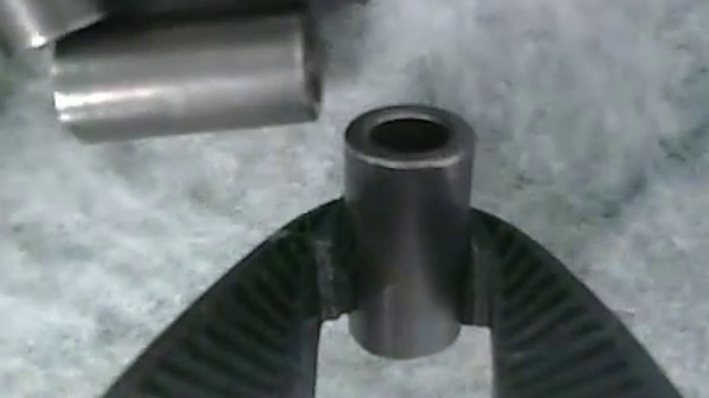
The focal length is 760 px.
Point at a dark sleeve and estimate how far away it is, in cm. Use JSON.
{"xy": [410, 175], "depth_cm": 9.9}
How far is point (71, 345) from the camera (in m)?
0.13
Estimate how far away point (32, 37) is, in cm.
10.1
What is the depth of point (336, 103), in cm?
12.2
